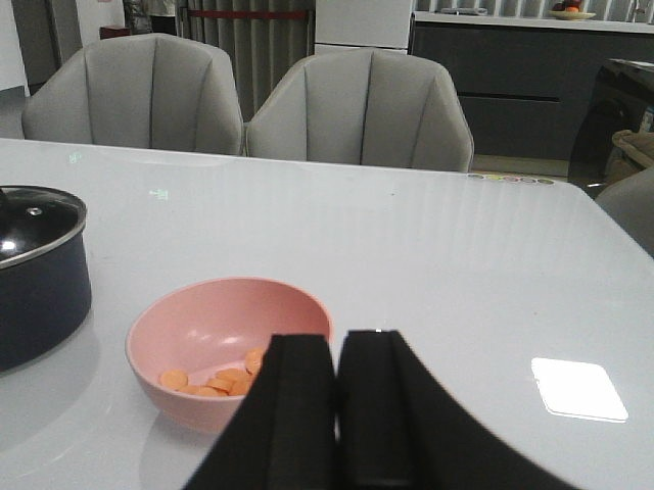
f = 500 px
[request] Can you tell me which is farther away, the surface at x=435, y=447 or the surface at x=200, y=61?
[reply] the surface at x=200, y=61
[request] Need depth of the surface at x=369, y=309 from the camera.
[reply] roughly 47.5 cm
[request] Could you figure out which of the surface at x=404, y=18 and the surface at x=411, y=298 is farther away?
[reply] the surface at x=404, y=18
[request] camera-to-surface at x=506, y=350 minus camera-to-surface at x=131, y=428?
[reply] roughly 9.1 cm
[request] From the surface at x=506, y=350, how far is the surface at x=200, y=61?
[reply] roughly 93.9 cm
